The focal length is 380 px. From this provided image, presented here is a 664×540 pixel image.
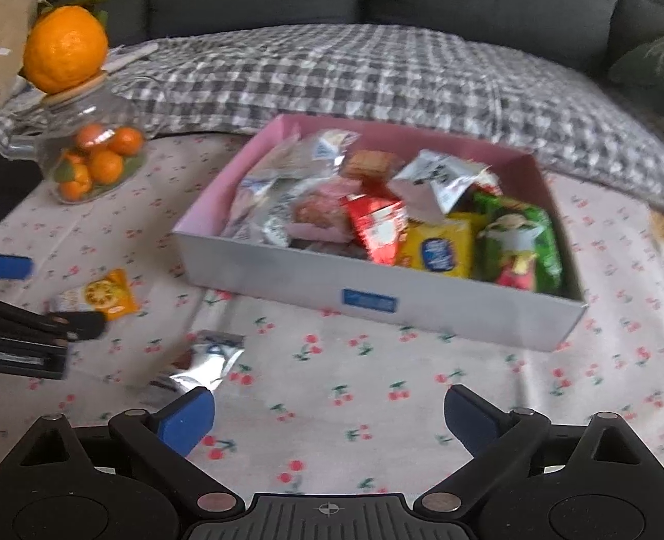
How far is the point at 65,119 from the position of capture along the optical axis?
12.14 inches

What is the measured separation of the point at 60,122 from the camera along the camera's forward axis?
0.308 m

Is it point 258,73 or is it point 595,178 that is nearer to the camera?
point 595,178

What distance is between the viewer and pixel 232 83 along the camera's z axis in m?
0.398

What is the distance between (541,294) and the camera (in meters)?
0.182

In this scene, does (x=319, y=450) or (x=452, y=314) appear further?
(x=452, y=314)

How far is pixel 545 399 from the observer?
0.184 metres

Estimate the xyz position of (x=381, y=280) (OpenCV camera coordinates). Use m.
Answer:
(0.026, 0.005, 0.203)

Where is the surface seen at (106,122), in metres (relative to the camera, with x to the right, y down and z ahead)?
(-0.241, -0.164, 0.340)

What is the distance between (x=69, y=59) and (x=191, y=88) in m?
0.168

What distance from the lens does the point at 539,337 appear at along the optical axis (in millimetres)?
201

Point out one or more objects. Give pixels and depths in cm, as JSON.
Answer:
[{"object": "silver packet", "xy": [207, 362], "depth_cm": 19.1}, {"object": "orange packet", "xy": [99, 295], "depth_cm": 23.5}, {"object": "box", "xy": [381, 297], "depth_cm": 21.2}]

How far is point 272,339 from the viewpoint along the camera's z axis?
0.713ft

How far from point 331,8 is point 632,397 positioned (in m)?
0.869

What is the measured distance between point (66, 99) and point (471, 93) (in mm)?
420

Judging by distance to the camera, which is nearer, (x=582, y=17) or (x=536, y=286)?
(x=536, y=286)

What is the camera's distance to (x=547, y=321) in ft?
0.628

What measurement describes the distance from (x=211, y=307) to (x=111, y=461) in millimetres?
171
